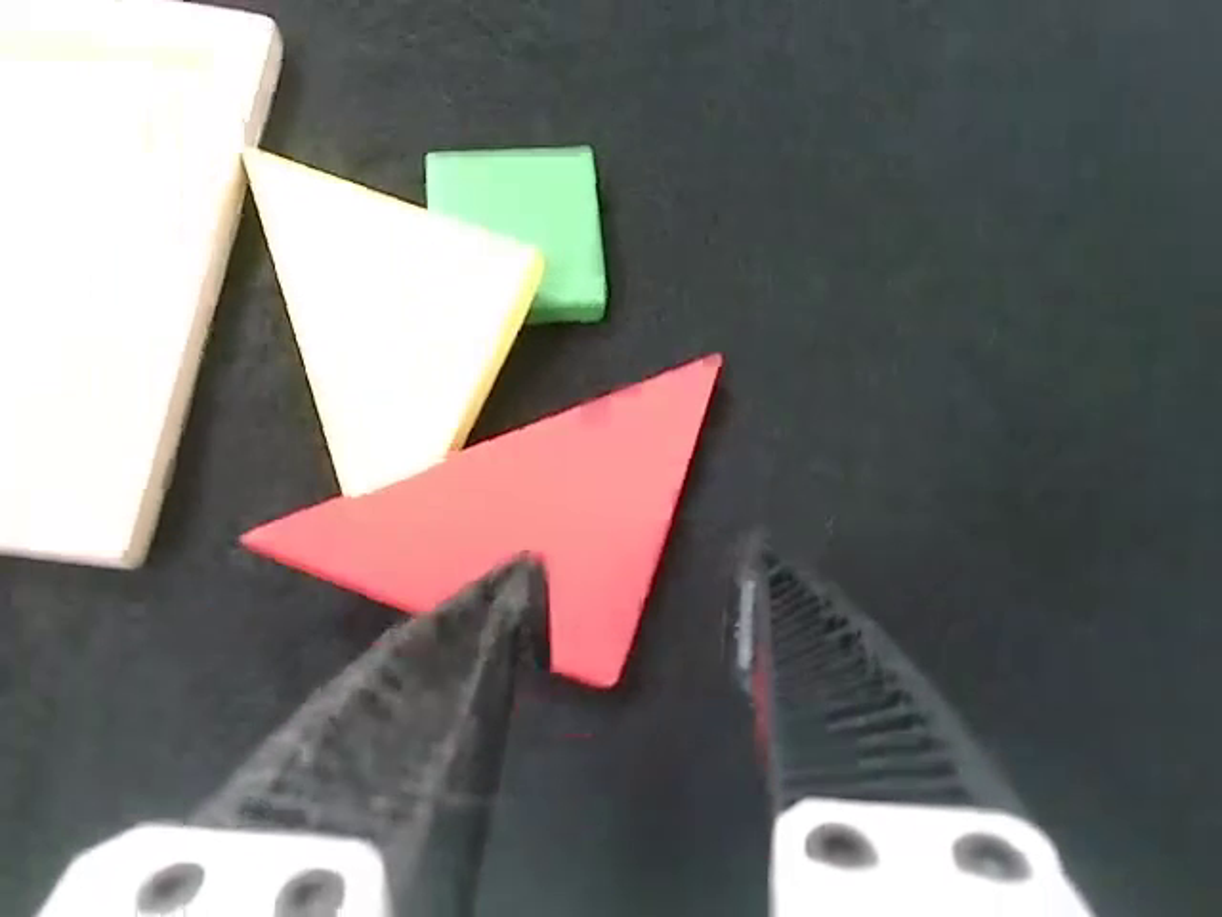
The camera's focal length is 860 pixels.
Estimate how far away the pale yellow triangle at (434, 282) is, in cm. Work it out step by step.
Physical size ≈ 5.1 cm
Endpoints: (293, 325), (537, 252)
Apparent size = √((537 − 293)² + (325 − 252)²) = 255 px
Depth = focal length × physical size / apparent size = 860 × 5.1 / 255 = 17.2 cm
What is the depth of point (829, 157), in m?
0.20
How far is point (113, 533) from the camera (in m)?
0.16
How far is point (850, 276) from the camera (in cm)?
19.5
